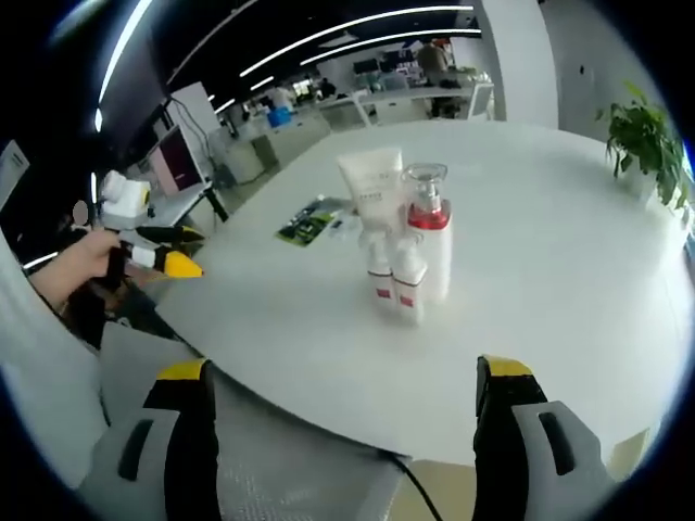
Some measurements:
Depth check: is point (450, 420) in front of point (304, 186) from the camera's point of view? Yes
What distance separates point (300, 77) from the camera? About 393.2 cm
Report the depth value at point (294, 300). About 34.6 cm
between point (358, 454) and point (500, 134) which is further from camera Point (500, 134)
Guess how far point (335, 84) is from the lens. About 408.1 cm
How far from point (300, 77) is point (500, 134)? About 522.7 cm
